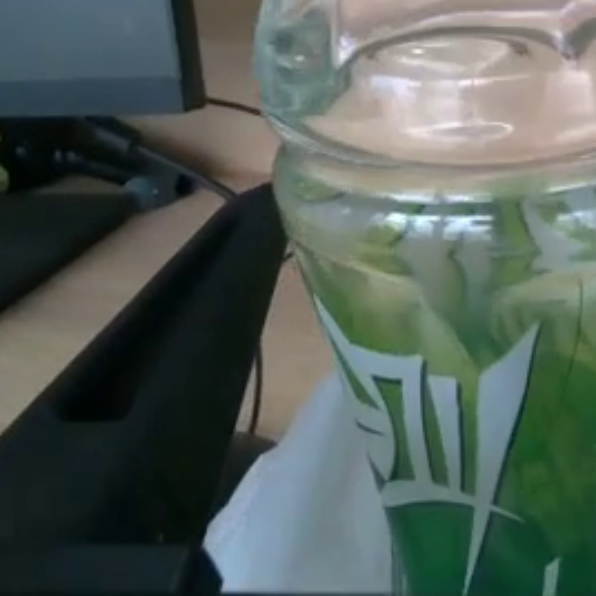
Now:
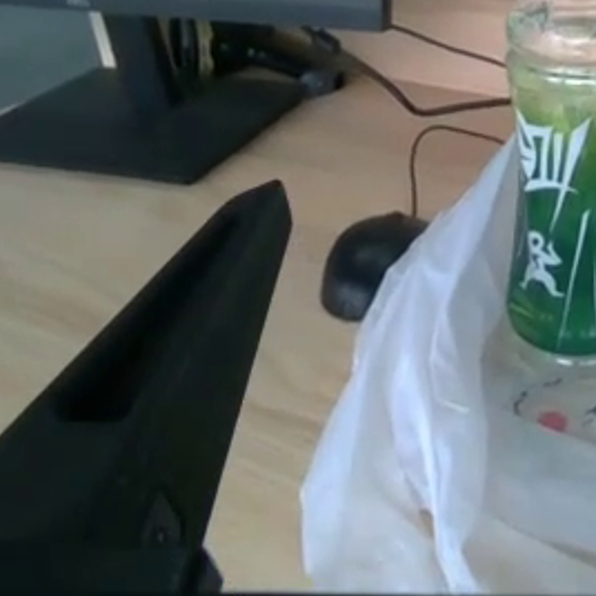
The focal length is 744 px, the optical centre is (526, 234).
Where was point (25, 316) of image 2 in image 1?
out of view
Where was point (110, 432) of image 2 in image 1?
on the gripper
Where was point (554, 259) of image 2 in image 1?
out of view
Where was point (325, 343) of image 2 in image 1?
out of view
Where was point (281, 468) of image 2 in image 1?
out of view
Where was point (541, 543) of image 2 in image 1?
out of view
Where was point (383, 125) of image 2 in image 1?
hidden
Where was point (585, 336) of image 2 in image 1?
out of view
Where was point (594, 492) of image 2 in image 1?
out of view
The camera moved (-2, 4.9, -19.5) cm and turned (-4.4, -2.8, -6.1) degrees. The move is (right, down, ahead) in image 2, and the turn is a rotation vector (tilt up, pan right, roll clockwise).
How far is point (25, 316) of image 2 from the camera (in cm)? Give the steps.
Same point in image 1: out of view, so can't triangulate
Estimated depth ≈ 41.1 cm
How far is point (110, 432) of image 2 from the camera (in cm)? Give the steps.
Same point in image 1: it moves with the camera, so can't triangulate
Estimated depth ≈ 7.4 cm
